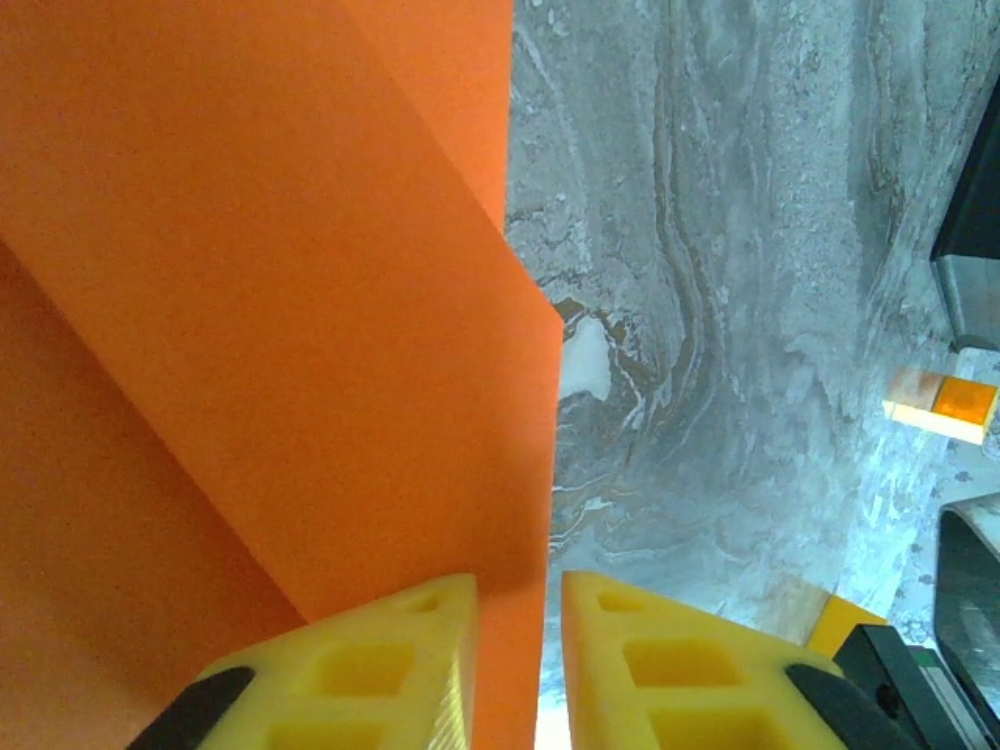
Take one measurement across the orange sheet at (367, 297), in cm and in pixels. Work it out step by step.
Physical size ≈ 4.3 cm
Edges: (172, 449), (482, 209)
Apparent size = √((482 - 172)² + (449 - 209)²) = 392 px
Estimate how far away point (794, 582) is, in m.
0.30
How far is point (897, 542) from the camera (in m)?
0.51
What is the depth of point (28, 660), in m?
0.06
